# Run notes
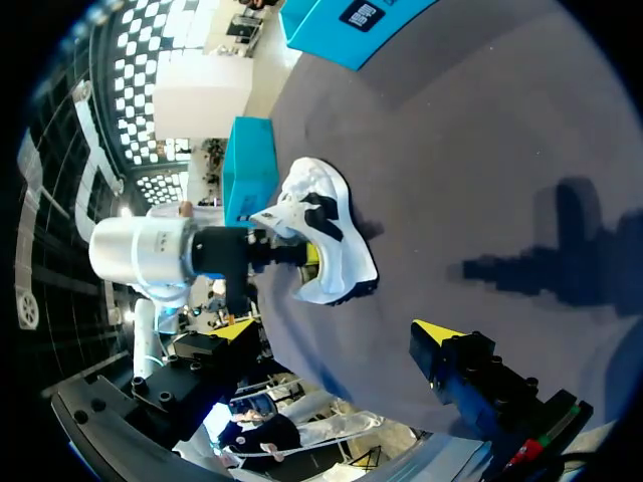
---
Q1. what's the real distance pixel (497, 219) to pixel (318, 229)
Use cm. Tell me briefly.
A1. Measured point to point, pixel (497, 219) and pixel (318, 229) are 23.6cm apart.

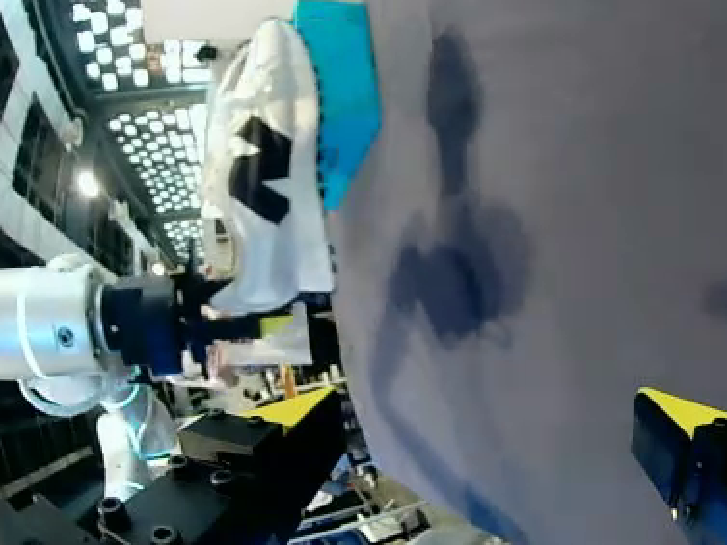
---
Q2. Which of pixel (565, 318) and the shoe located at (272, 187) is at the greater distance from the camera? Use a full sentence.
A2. Measured from the camera, the farther of pixel (565, 318) and the shoe located at (272, 187) is the shoe located at (272, 187).

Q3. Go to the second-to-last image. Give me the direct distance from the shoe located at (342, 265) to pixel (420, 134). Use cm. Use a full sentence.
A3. Pixel (420, 134) lies at a distance from the shoe located at (342, 265) of about 21.2cm.

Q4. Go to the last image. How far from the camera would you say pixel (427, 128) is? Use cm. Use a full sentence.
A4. Seen from the camera, pixel (427, 128) lies at a depth of 47.7cm.

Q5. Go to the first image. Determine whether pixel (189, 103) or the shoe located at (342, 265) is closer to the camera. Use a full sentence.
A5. Of pixel (189, 103) and the shoe located at (342, 265), the camera is closer to the shoe located at (342, 265).

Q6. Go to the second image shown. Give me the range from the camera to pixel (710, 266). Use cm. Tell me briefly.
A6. The estimated depth of pixel (710, 266) from the camera is 16.7cm.

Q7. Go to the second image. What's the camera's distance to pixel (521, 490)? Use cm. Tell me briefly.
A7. Pixel (521, 490) has a depth from the camera of 38.5cm.

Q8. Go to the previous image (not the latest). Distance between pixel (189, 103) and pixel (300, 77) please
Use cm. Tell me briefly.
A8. Pixel (300, 77) lies at a distance from pixel (189, 103) of about 575.5cm.

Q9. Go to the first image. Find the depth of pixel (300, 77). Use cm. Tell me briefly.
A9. The camera's distance to pixel (300, 77) comes out to 46.1cm.

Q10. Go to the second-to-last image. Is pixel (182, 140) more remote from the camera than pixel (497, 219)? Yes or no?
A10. Yes.

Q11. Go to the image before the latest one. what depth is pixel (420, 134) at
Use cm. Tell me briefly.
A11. The estimated depth of pixel (420, 134) from the camera is 22.5cm.

